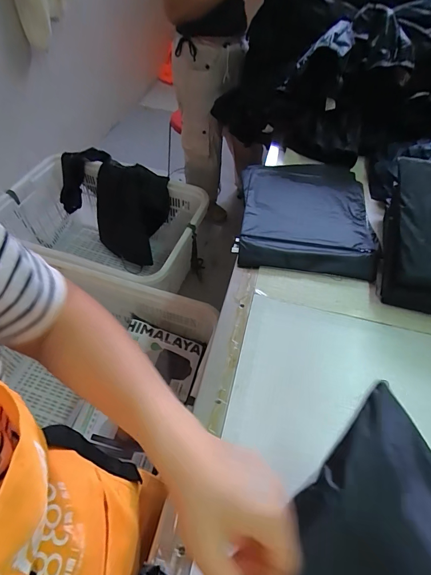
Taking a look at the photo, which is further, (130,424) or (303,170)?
(303,170)

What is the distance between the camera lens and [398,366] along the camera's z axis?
1.840 feet

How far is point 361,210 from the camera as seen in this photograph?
79.1 cm

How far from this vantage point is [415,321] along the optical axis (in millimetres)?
624

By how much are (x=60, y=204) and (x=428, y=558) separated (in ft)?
5.63

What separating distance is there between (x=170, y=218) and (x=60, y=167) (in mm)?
542

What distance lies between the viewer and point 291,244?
27.58 inches

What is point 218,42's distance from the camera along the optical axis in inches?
46.87

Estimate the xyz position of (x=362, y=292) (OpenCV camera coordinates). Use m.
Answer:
(0.283, 0.009, 0.658)

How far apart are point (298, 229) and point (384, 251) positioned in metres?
0.18

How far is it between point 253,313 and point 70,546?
0.42 m

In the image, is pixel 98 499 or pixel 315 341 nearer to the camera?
pixel 98 499

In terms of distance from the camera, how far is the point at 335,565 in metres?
0.28

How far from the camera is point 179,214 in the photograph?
5.145 feet

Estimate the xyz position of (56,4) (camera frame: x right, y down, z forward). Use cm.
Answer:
(-71.1, -126.3, 152.7)

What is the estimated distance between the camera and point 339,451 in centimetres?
33.7

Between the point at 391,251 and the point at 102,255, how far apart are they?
53.40 inches

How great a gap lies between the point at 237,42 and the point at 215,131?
30.3 cm

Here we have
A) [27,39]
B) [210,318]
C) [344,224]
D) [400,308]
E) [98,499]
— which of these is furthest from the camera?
[27,39]

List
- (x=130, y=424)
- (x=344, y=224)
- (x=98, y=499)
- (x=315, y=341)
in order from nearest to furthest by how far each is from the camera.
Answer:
(x=130, y=424)
(x=98, y=499)
(x=315, y=341)
(x=344, y=224)

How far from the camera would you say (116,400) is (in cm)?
29.0

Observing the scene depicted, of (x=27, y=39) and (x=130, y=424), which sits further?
(x=27, y=39)

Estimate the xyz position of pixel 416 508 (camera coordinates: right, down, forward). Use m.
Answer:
(0.194, 0.213, 0.330)
